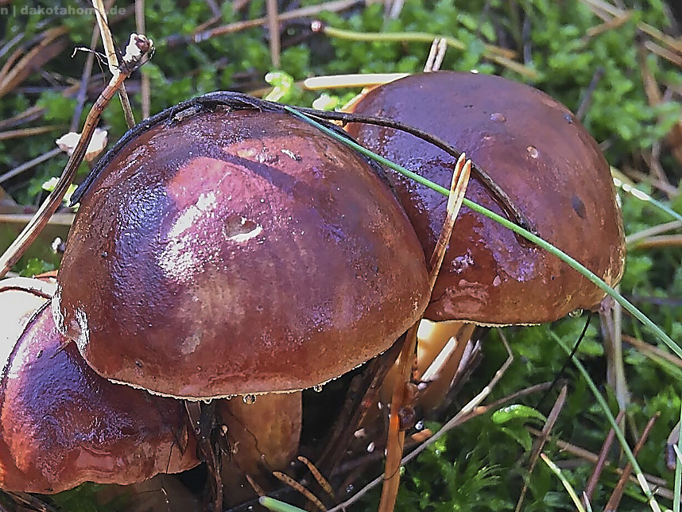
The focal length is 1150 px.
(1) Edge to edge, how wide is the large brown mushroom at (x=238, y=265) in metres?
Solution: It's about 0.054 m across.
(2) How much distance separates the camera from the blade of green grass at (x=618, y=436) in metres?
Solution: Depth: 0.199 m.
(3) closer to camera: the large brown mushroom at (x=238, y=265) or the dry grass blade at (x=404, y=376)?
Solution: Going with the large brown mushroom.
